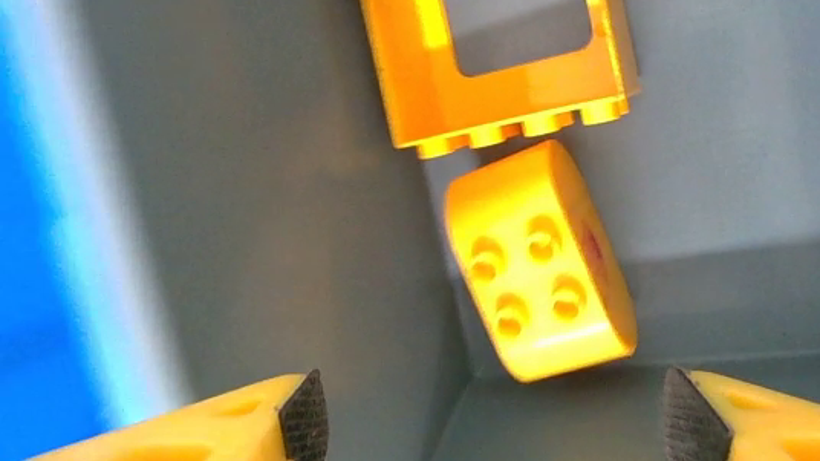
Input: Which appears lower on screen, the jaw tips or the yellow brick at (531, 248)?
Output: the jaw tips
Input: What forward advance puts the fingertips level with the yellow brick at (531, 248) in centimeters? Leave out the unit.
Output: 6.4
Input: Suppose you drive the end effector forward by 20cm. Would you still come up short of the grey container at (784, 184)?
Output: no
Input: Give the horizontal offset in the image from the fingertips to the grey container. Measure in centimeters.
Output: right by 8.4
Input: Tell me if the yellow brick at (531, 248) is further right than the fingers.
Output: yes
